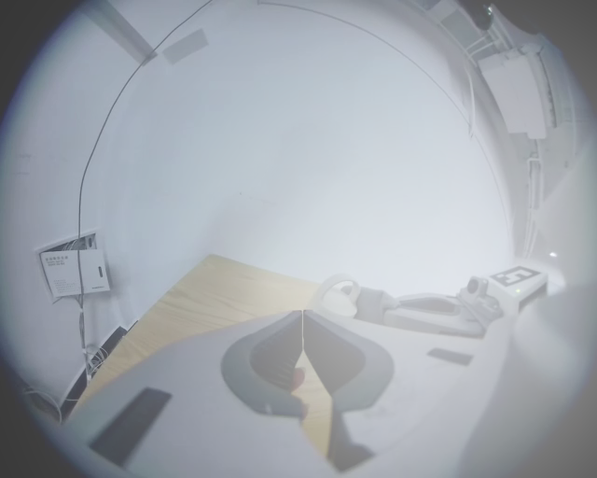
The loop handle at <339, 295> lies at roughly 0.162 meters from the camera.
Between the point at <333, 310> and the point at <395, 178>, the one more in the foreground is the point at <333, 310>.
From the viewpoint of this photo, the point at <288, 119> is 0.393 meters away.
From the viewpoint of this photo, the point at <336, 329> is 0.079 meters away.
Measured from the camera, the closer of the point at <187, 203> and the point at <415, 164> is the point at <187, 203>.
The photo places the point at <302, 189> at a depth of 0.465 meters.
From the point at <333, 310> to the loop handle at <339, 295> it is 0.022 meters.
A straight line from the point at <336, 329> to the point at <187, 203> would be 0.572 meters long.
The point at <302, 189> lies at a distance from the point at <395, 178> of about 0.403 meters.
